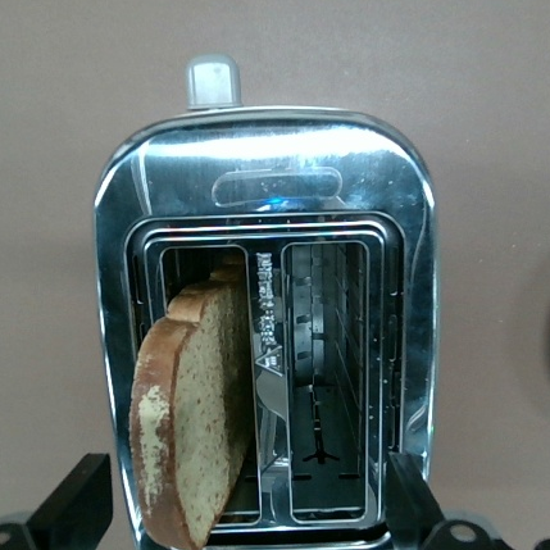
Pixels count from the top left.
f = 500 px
[INFO] the slice @ (x=192, y=408) up/down from approach axis (gripper frame): Up: 0.7 centimetres.
[INFO] jaws-to-toaster @ (x=316, y=195) translation: Right: 2.5 centimetres, then up: 9.3 centimetres, then forward: 4.8 centimetres.
[INFO] the slice @ (x=192, y=408) left or right of hand: Left.
[INFO] TCP to the slice @ (x=192, y=408) along tool axis: 3.7 centimetres.
